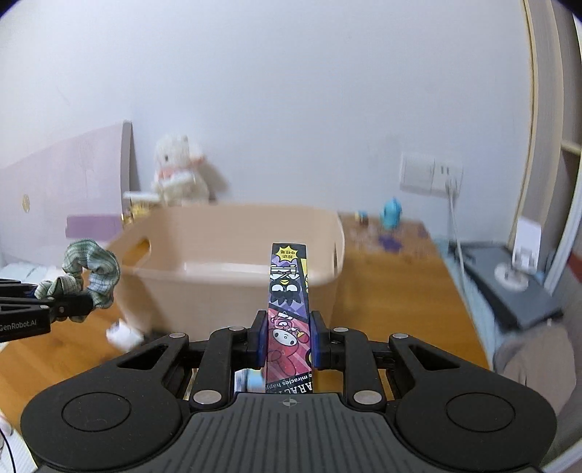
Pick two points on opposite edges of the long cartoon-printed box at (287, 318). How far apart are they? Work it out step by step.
Real span ≈ 1.9 cm
Endpoints: (268, 318), (308, 318)
Apparent span = 308 − 268 = 40 px
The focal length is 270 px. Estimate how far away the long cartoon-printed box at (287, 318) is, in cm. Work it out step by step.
Depth = focal length × real span ÷ apparent span = 270 × 1.9 ÷ 40 = 12.8 cm
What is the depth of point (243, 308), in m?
0.254
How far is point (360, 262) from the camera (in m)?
0.498
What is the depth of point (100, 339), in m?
0.311
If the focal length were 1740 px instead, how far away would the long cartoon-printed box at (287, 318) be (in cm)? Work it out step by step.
Depth = focal length × real span ÷ apparent span = 1740 × 1.9 ÷ 40 = 82.7 cm
